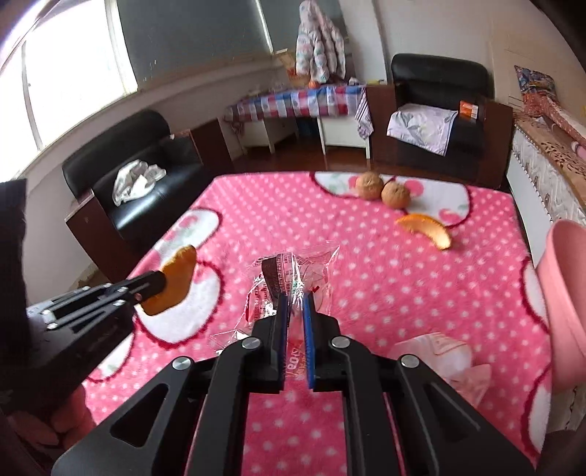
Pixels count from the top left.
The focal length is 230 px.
Depth estimate for the point at x=128, y=198, please. Answer in metres. Digits only. -> 0.937
Length of the straight line joining the point at x=232, y=310 and the point at x=128, y=198, in metres? Digits only. -> 1.131
Distance between the point at x=154, y=200 and the point at x=338, y=225 please
Answer in metres. Digits only. -> 0.957
Estimate the distance between the camera and the point at x=154, y=200. Answer in metres. Digits only. -> 0.894
Does the point at x=396, y=296 sit beyond the 0.3 meters mark from the camera? Return a boolean. -> false
For this image, is the camera closer to the point at x=338, y=225 or not, when compared with the point at x=382, y=287? Return a boolean. -> false
Tell me the distance from the camera to the point at x=150, y=348. Answer in metres. Digits only. -> 0.182
the depth at the point at x=232, y=310, in metres? Digits only. -> 0.206
